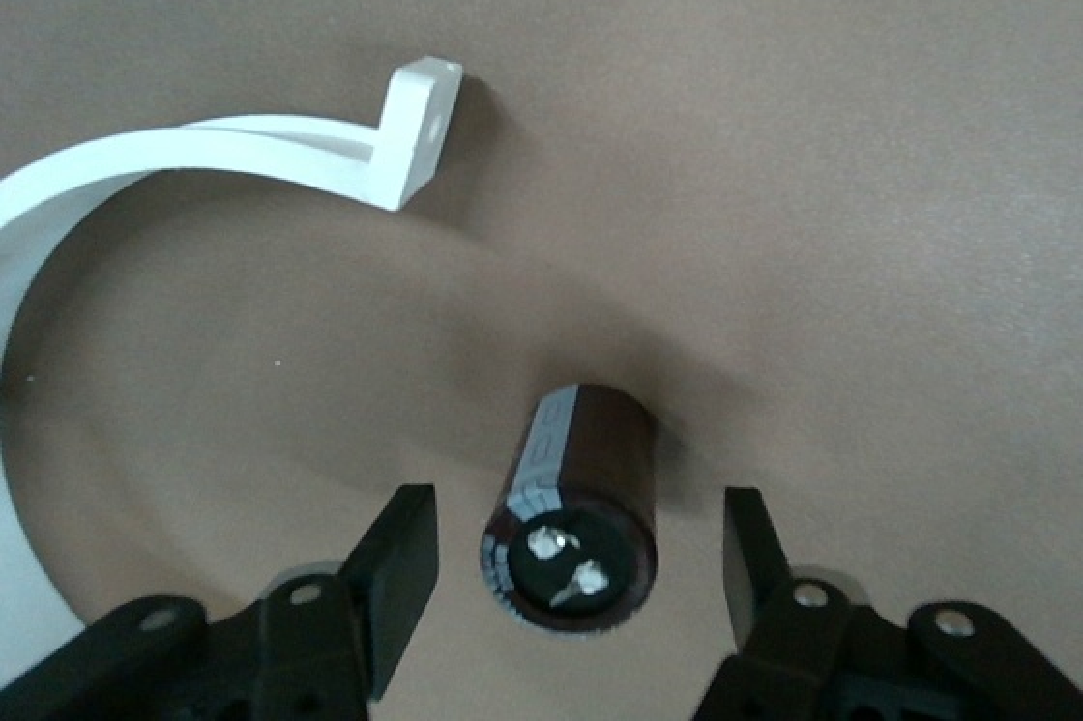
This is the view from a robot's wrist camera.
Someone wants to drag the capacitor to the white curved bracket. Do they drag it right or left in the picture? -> left
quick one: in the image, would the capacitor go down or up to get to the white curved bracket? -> up
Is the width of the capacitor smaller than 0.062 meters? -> yes
